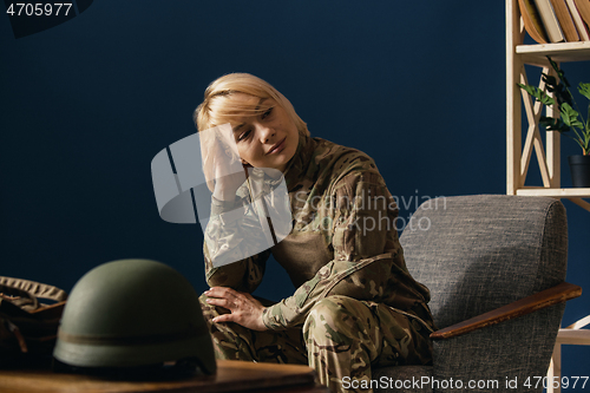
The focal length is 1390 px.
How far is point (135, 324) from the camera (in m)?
1.988
